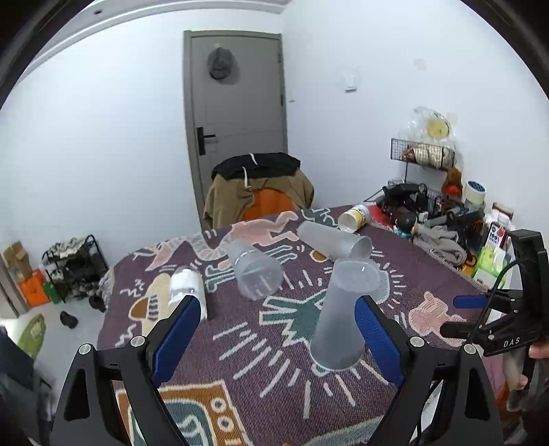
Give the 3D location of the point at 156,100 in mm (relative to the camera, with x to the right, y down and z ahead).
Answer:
(-934, -1081, 1193)

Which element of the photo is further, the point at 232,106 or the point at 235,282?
the point at 232,106

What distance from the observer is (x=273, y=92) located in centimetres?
155.6

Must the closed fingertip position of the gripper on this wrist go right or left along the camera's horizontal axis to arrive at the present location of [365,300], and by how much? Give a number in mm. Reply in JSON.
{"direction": "right", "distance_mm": 48}

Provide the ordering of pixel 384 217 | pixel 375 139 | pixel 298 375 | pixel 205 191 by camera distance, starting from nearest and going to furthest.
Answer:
pixel 298 375 → pixel 384 217 → pixel 375 139 → pixel 205 191

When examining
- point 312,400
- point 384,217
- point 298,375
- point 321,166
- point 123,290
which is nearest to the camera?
point 312,400

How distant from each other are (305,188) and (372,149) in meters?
0.45

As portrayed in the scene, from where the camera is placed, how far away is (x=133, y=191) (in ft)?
4.64

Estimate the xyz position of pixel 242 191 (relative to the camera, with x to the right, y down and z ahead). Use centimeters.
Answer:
(-18.5, -25.8, 113.3)

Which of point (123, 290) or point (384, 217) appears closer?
point (123, 290)

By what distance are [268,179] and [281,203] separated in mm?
159

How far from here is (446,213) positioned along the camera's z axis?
491mm

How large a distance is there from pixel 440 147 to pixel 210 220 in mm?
1173

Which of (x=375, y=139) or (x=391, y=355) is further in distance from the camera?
(x=375, y=139)

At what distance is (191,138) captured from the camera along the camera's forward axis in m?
1.46

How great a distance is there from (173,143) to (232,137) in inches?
19.64

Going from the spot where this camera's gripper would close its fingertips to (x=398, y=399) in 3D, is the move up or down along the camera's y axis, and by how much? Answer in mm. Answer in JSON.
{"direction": "down", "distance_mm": 17}

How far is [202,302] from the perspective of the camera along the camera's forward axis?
0.32m

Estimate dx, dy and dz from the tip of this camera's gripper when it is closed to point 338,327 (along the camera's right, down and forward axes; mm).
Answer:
(70, 64, 83)

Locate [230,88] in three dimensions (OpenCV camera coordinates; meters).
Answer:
(-0.379, -1.239, 1.392)

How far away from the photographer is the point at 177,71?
114.5 centimetres

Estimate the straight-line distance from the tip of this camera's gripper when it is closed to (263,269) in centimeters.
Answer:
23.6

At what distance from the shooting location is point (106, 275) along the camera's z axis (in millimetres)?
468

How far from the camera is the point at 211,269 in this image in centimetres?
47.5

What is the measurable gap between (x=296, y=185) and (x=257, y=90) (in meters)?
1.08

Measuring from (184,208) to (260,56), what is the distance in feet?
5.00

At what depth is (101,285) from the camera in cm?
44.4
